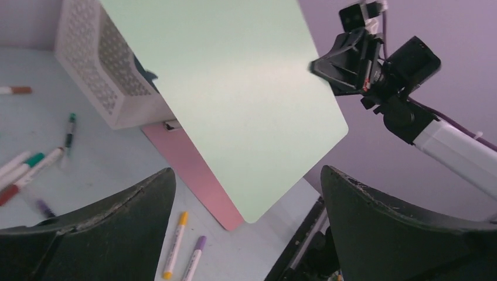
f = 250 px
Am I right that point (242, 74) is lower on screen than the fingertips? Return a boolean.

false

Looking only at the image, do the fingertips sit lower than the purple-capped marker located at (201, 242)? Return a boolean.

false

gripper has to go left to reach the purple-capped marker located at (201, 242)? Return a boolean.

true

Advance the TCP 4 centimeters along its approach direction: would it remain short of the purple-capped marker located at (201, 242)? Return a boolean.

true

